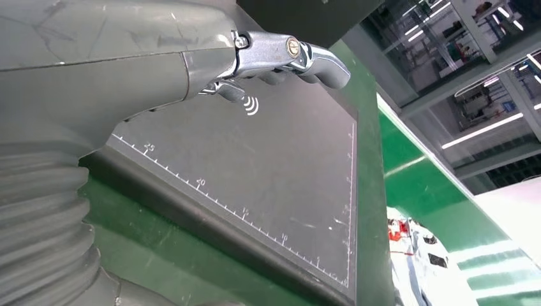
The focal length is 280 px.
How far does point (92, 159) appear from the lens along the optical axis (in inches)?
7.20
